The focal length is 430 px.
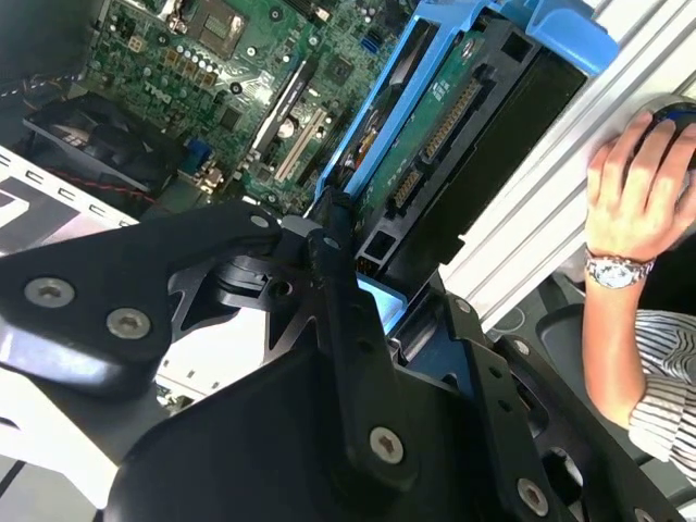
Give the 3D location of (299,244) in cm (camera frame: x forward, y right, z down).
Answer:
(12.0, -1.3, -0.4)

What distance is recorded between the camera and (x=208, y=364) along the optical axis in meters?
0.626

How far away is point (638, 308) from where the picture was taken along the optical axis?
2.581ft

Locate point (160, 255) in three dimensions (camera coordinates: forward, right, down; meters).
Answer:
(0.084, -0.036, -0.001)

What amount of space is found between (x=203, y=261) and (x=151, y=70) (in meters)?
0.385

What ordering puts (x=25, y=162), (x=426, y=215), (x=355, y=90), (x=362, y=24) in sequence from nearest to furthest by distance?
(x=426, y=215) < (x=25, y=162) < (x=362, y=24) < (x=355, y=90)

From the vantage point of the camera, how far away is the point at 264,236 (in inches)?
4.26

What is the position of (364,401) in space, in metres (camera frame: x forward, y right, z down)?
(0.069, 0.003, 0.023)

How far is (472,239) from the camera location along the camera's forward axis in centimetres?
50.6

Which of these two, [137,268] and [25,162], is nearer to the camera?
[137,268]

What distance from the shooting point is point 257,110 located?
0.416m

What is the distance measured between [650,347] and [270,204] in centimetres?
73.1

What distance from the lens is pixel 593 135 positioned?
440mm

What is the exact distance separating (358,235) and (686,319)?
0.843 m

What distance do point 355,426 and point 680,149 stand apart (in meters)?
0.441

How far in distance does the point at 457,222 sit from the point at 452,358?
0.038 meters

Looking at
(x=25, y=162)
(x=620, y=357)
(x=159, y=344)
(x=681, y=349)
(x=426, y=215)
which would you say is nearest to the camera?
(x=159, y=344)

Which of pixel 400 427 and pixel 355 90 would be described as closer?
pixel 400 427

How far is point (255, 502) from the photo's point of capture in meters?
0.055

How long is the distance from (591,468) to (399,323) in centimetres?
6.0

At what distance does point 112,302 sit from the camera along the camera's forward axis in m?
0.069

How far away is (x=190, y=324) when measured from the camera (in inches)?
3.83

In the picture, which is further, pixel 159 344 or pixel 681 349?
pixel 681 349
